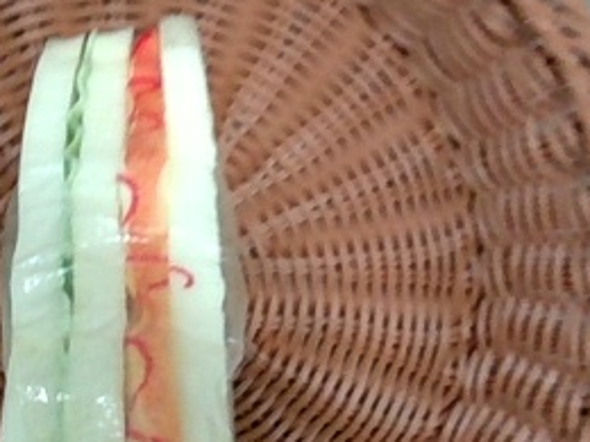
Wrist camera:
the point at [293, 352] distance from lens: 29.1 centimeters
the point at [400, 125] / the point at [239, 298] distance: 7.5 centimeters
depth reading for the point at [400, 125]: 28.6 centimeters
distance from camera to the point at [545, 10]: 24.2 centimeters
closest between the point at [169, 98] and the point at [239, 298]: the point at [169, 98]
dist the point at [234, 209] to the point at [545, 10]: 10.9 centimeters
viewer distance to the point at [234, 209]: 28.2 centimeters
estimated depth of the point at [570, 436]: 26.5 centimeters
